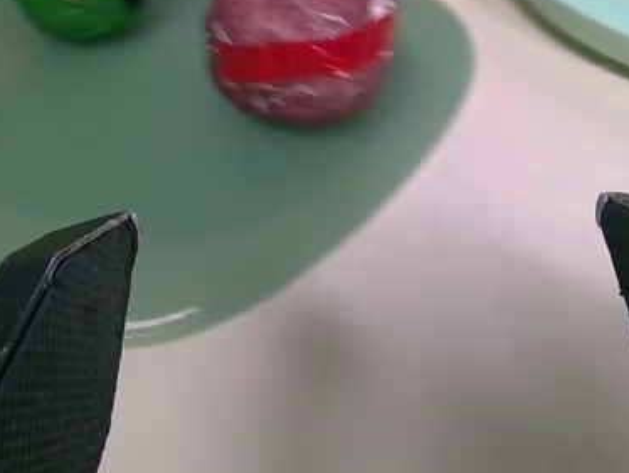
**Question:** From this vantage point, how far off is the maroon ball located at (300, 31)? [inches]
**Answer:** 7.4 in

**Question:** Assess if pixel (493, 125) is at a larger distance from the camera than pixel (422, 325).
**Answer:** Yes

**Question:** Where along the depth axis is pixel (483, 9), counting from the camera? [inches]
**Answer:** 10.7 in

**Question:** Find out if pixel (377, 303) is farther than 10 in from the camera
**Answer:** No

**Question:** Not the pixel distance, the real one: how far is the maroon ball located at (300, 31) from pixel (582, 93)? [inches]
**Answer:** 4.5 in

**Question:** Report the depth value at pixel (286, 184). [inches]
**Answer:** 8.3 in

**Question:** What's the depth of pixel (582, 93) in this frame? [inches]
**Answer:** 9.4 in

**Question:** I need to know if pixel (261, 64) is closer than 4.7 in to the camera.
**Answer:** No

